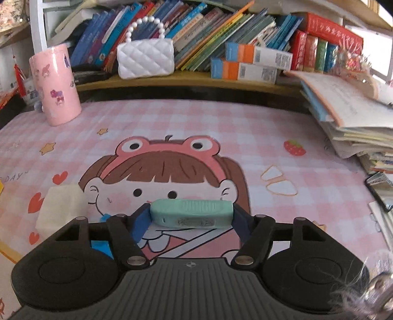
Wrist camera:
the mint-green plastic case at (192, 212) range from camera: 12 cm
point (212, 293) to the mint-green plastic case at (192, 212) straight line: 8 cm
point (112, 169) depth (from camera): 21 cm
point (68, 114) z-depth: 31 cm
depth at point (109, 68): 39 cm
